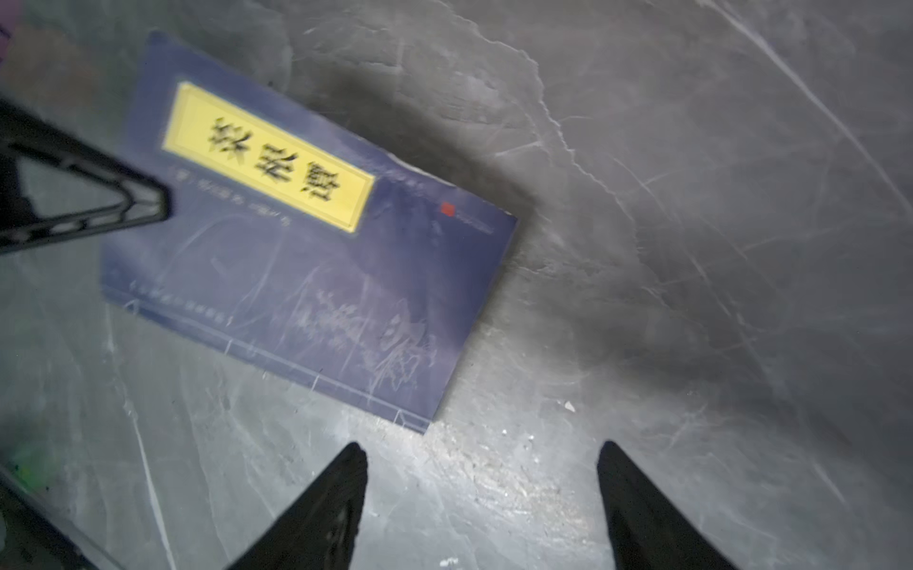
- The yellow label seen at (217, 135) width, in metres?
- Close to 0.030 m.
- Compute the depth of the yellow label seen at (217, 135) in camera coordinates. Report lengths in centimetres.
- Depth: 15.3 cm.
